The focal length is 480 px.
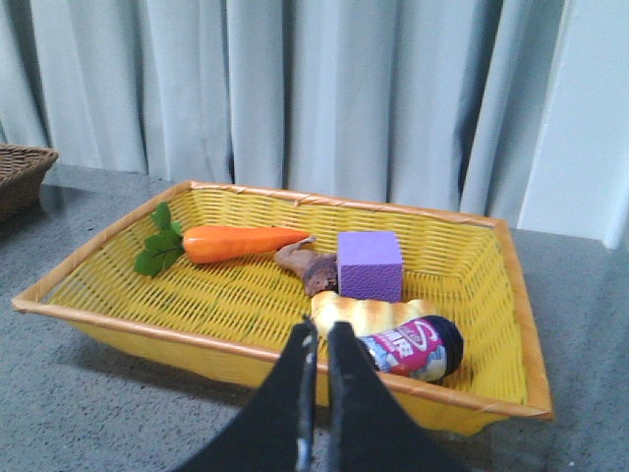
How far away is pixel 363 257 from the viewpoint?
45.4cm

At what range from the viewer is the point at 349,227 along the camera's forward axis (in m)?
0.557

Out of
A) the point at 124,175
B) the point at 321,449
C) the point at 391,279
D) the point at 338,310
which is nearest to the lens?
the point at 321,449

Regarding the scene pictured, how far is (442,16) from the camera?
1.986 feet

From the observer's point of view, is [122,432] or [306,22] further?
[306,22]

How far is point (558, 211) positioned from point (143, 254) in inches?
21.18

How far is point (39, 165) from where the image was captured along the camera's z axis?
629mm

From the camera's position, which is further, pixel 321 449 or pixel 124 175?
pixel 124 175

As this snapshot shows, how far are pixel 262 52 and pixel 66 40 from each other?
31.1 centimetres

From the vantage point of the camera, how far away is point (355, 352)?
94 millimetres

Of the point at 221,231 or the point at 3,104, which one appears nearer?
the point at 221,231

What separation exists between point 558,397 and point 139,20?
28.02 inches

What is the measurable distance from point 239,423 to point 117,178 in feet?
2.570

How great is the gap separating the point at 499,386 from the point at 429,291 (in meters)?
0.175

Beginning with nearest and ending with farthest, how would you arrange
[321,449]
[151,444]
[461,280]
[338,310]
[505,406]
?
[321,449] → [505,406] → [151,444] → [338,310] → [461,280]

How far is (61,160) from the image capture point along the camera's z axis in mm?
836

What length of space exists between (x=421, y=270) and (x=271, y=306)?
0.176 m

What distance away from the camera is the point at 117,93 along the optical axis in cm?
74.7

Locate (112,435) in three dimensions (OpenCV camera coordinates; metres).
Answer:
(-0.145, 0.147, 0.342)

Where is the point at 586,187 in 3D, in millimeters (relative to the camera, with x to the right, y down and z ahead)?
(355, -51, 642)

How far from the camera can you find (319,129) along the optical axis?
2.291 ft

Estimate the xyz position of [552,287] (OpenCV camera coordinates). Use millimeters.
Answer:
(265, 70, 548)

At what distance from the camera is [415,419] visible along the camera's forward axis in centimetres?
33.0
